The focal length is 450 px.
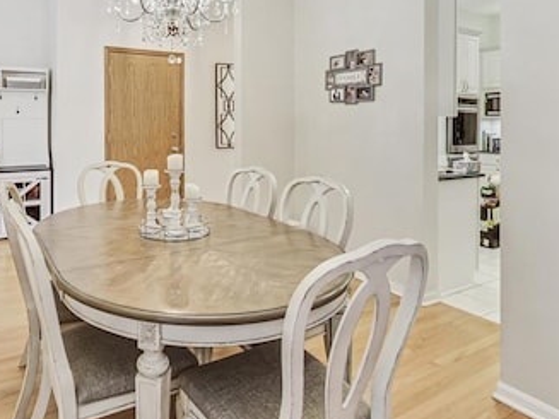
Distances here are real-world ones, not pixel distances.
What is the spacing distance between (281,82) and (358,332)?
2292mm

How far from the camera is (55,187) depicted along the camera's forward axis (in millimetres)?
4454

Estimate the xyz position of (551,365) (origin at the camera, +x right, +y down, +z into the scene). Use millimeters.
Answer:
(1099, 626, 2241)

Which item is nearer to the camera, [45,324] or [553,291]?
[45,324]

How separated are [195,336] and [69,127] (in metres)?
3.71

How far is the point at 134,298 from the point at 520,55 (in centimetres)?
195

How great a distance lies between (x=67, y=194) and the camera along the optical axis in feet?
14.3

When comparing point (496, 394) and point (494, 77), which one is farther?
point (494, 77)

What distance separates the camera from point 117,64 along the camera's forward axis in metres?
4.27

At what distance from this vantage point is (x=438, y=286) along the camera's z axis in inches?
142

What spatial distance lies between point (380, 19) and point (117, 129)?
8.71 feet

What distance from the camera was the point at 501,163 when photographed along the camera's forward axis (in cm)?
232

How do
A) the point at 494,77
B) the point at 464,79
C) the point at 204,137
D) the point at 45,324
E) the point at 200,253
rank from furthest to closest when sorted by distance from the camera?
the point at 494,77 → the point at 464,79 → the point at 204,137 → the point at 200,253 → the point at 45,324

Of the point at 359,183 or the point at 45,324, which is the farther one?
the point at 359,183

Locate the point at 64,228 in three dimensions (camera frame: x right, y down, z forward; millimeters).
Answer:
(-1021, 90, 1987)

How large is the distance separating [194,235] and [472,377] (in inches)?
63.4

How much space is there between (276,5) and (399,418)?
3.36m

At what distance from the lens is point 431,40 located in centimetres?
319

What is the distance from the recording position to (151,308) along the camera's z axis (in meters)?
1.20

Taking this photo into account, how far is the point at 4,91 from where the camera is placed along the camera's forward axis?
431 centimetres

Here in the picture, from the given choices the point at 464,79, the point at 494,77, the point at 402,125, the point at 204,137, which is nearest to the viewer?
the point at 402,125

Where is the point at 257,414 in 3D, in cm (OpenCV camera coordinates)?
(-8, 54, 129)

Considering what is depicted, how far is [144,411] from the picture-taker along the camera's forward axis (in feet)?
4.14
